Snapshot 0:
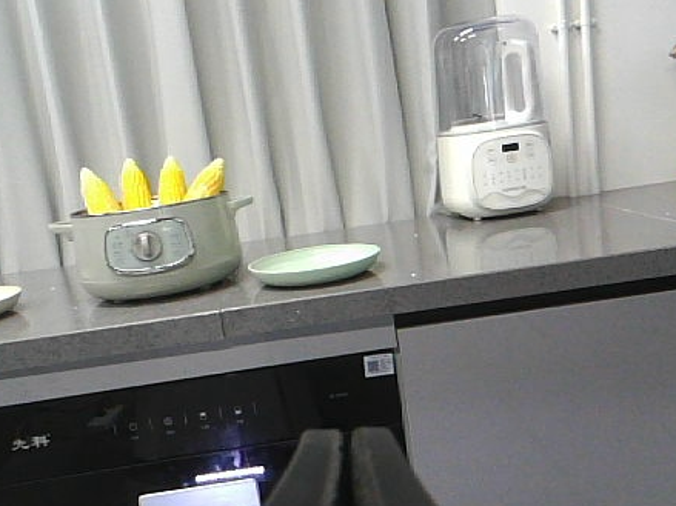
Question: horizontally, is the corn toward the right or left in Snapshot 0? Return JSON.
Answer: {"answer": "left"}

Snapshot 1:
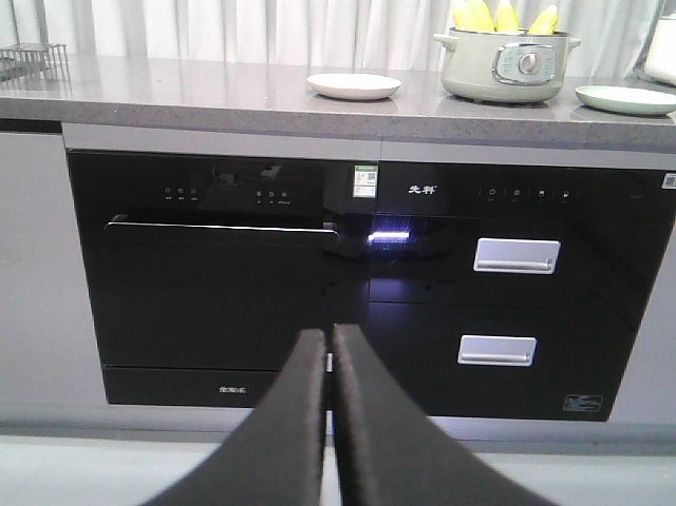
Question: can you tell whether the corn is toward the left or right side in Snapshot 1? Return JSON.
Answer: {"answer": "right"}

